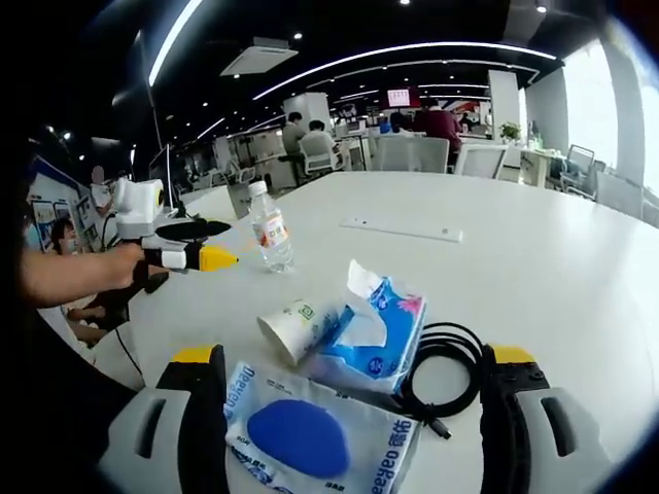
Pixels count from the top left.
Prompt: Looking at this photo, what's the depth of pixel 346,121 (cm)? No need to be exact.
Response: ~347 centimeters

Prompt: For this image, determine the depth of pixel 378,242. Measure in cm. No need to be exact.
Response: ~47 centimeters

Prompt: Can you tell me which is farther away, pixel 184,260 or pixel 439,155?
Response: Pixel 439,155

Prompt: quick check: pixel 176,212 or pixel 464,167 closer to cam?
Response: Pixel 176,212

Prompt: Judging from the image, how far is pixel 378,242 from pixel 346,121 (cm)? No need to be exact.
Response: ~380 centimeters

